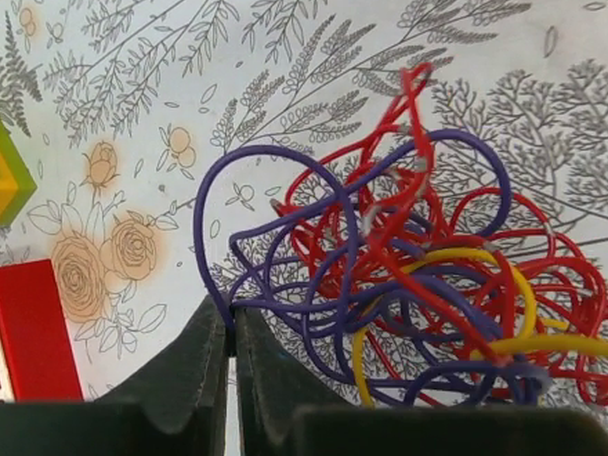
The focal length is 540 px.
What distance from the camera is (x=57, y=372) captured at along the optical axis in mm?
239

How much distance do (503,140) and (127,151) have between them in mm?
143

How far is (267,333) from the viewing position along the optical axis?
11.3cm

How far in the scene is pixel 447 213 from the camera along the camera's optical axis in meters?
0.164

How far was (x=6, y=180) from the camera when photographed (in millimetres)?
238

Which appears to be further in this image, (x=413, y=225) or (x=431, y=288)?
(x=413, y=225)

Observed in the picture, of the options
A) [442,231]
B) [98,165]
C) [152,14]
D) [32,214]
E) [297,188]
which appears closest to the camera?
[442,231]

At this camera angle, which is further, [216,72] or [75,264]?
[75,264]

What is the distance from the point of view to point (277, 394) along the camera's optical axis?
0.081 metres

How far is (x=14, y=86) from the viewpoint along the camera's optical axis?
0.821 ft

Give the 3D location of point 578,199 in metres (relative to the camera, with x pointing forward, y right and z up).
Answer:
(0.149, 0.071, 0.007)

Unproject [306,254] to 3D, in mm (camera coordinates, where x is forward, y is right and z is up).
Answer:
(179, 0, -9)

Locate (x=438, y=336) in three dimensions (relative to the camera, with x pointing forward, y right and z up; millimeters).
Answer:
(158, 38, -31)

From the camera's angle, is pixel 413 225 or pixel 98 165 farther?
pixel 98 165

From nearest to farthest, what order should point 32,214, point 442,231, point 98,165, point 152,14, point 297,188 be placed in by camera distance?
point 442,231
point 297,188
point 152,14
point 98,165
point 32,214

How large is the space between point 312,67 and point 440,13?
0.135ft

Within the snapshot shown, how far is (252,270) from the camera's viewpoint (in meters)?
0.184

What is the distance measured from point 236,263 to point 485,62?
0.342ft

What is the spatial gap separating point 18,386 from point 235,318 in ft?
0.484

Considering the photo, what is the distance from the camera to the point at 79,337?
0.245 m

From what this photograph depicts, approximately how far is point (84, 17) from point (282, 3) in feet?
0.317

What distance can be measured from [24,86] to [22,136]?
0.024 meters

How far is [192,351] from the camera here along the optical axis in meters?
0.099
